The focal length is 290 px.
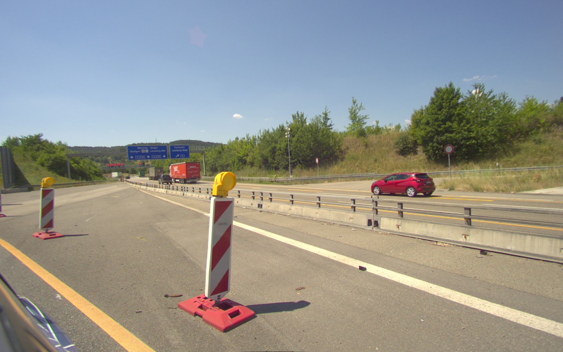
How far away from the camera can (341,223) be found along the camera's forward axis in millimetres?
8648

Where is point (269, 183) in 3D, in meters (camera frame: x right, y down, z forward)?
(-1.24, 1.29, 44.27)

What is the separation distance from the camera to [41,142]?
76.9 metres

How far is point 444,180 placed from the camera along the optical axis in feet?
51.0

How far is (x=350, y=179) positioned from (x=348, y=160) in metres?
6.86

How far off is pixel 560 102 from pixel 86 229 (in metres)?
48.4

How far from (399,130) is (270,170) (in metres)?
22.9

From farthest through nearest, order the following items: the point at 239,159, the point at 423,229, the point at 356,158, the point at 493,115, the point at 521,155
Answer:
the point at 239,159 > the point at 356,158 > the point at 493,115 > the point at 521,155 > the point at 423,229

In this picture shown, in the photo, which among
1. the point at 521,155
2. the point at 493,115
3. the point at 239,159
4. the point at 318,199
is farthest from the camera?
the point at 239,159

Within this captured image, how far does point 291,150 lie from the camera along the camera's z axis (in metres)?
47.2

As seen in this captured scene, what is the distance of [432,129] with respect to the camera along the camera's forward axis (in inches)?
1454

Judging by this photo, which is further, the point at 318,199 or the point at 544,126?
the point at 544,126

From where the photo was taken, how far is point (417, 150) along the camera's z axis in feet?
135

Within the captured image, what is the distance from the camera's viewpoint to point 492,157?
109 ft

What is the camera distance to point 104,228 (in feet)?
30.7

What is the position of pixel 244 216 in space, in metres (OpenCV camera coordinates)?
(-1.32, 1.62, 11.69)

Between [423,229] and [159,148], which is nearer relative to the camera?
[423,229]

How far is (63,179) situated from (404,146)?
7216 centimetres

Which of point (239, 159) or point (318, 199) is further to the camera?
point (239, 159)

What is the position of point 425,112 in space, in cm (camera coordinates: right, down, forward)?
(1933, -792, 3816)

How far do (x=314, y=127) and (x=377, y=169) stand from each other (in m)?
15.8

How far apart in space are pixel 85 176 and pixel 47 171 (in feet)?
32.8

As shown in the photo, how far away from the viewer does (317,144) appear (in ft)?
151
